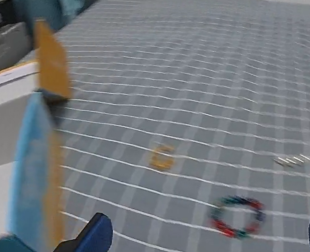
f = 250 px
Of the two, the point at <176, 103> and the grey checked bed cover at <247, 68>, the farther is the grey checked bed cover at <247, 68>.
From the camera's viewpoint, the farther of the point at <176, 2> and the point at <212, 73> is the point at <176, 2>.
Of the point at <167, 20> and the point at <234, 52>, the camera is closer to the point at <234, 52>.
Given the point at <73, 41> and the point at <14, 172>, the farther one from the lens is the point at <73, 41>.
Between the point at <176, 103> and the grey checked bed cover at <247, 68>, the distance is 23 cm.
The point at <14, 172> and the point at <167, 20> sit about 81 cm from each other.
